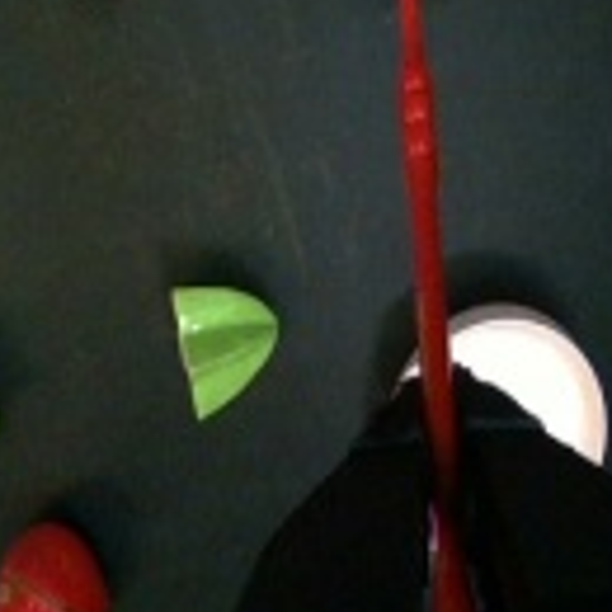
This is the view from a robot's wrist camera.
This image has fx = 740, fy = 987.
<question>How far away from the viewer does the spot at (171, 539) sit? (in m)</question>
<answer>0.402 metres</answer>
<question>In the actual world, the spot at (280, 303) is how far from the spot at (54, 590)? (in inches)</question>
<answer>5.9 inches</answer>
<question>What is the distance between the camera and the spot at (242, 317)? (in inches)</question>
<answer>13.7 inches</answer>
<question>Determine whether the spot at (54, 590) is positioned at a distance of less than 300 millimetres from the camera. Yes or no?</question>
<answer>no</answer>
